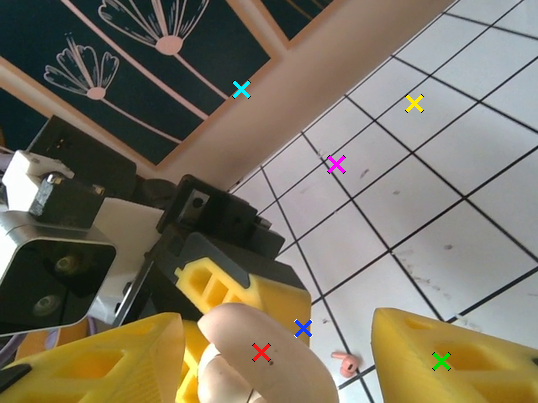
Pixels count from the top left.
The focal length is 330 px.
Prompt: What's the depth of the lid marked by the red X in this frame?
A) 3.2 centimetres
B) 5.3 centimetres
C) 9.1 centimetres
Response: C

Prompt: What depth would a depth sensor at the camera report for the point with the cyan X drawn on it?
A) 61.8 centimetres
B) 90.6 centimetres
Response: A

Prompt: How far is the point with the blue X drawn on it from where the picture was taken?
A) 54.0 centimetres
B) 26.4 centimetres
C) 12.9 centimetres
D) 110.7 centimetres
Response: C

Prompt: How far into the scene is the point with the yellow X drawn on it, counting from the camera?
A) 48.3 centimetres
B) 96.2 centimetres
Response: A

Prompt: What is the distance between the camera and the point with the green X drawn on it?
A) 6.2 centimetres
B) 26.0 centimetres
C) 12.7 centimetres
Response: A

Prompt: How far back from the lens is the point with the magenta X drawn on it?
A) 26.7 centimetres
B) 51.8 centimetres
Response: B

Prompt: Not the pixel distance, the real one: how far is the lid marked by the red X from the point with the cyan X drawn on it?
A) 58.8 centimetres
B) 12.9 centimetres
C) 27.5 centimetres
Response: A

